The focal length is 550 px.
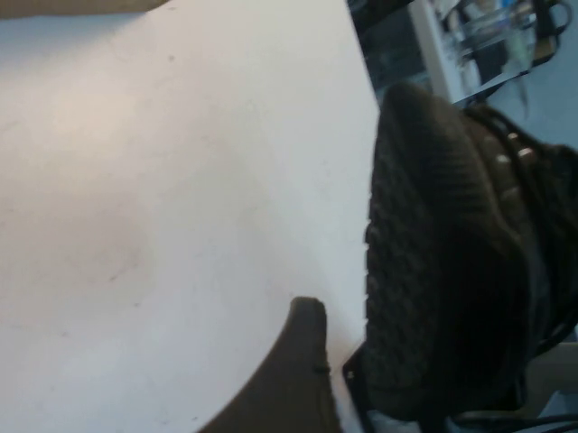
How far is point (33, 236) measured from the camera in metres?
0.304

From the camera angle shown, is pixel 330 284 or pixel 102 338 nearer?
pixel 102 338

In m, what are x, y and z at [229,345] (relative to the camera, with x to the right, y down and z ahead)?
(-0.042, 0.089, 0.412)

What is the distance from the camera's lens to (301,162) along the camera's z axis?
55.8 cm

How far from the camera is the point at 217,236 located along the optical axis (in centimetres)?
42.8

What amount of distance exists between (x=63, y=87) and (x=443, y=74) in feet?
3.048

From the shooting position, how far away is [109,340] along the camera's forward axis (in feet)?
1.079

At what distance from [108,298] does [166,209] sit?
8.2 cm

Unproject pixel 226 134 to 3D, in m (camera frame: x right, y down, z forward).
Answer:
(-0.051, -0.080, 0.465)

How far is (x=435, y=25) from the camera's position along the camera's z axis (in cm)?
113.5

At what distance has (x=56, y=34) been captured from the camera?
13.60 inches

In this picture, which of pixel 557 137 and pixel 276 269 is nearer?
pixel 276 269

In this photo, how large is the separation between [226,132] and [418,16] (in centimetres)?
79.4

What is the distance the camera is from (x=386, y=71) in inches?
87.38

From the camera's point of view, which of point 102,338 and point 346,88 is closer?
point 102,338

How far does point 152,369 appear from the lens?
0.349 metres

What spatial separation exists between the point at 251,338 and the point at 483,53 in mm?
1130

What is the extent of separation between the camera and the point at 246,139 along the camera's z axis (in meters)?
0.488

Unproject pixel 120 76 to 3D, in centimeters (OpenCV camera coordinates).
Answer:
(-11.4, -10.6, 38.2)

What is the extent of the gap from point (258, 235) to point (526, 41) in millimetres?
1651

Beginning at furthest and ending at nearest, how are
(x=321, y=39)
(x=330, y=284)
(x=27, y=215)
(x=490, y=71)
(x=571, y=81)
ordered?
(x=571, y=81) → (x=490, y=71) → (x=321, y=39) → (x=330, y=284) → (x=27, y=215)

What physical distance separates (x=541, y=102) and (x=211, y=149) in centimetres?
211.5

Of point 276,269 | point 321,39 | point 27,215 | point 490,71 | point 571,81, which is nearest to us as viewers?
point 27,215
